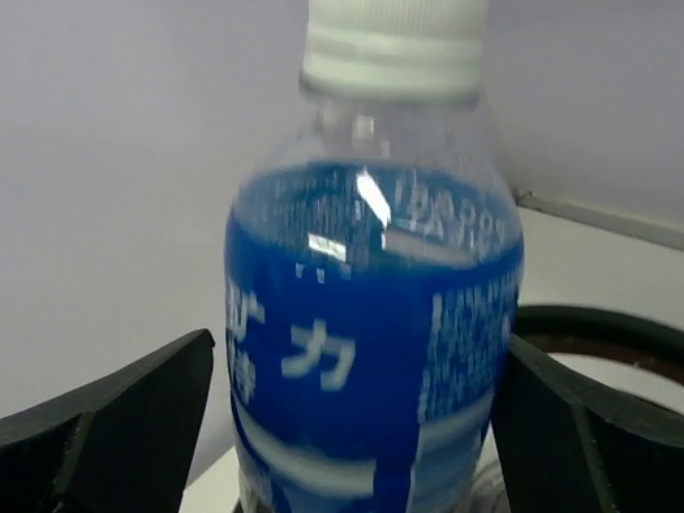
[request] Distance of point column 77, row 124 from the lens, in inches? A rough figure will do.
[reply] 17 inches.
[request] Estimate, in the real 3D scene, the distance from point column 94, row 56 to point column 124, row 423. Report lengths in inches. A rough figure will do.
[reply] 17 inches.
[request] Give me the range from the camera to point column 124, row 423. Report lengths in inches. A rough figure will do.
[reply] 4 inches.
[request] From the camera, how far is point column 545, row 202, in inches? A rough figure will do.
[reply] 26 inches.
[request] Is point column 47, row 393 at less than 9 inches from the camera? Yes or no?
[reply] No.
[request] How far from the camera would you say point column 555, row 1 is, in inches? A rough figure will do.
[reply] 19 inches.
